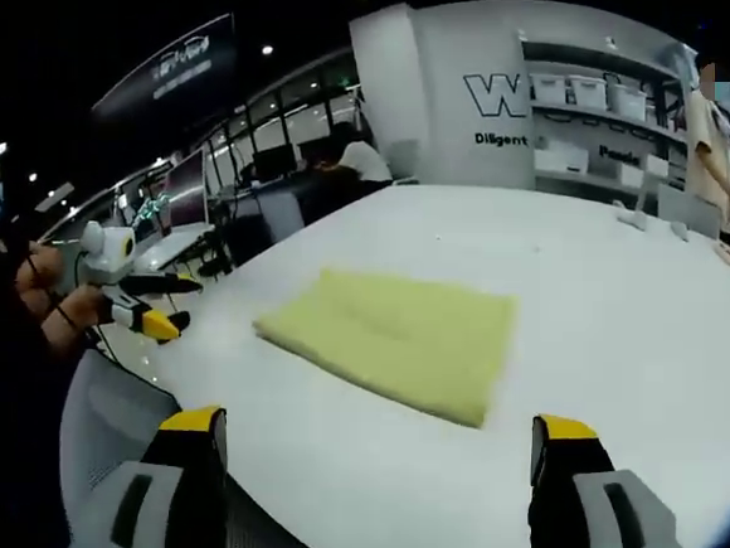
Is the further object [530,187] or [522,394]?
[530,187]

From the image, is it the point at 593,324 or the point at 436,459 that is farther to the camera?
the point at 593,324

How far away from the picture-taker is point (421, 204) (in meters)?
0.886

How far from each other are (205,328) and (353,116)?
2.641m

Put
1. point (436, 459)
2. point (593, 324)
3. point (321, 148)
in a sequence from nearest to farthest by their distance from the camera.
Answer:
point (436, 459)
point (593, 324)
point (321, 148)

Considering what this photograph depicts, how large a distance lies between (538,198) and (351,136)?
1784 millimetres

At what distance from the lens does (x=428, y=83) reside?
207.8 cm

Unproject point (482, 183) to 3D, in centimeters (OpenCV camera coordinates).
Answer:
(119.3, -95.2, 243.3)

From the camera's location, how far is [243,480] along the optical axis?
187 mm

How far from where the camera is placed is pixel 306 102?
351.3 centimetres

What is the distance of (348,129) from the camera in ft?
6.907

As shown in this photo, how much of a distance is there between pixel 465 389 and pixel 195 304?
24.11 inches

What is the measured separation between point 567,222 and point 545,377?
58.3 centimetres

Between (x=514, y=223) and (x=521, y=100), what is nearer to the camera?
(x=514, y=223)

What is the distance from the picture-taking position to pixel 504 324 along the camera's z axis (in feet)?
1.029

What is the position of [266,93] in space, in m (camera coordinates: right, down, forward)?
(-1.731, -3.165, 3.621)

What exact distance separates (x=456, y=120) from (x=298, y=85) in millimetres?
2707

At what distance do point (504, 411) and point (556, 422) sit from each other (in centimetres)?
16.8

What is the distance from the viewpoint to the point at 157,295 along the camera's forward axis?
0.294 m

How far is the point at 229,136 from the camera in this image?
458.6cm

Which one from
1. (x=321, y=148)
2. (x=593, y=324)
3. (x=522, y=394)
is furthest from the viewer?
(x=321, y=148)

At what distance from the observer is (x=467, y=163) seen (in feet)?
7.950

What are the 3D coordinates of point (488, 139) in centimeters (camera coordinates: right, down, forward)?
(120.2, -136.1, 218.6)
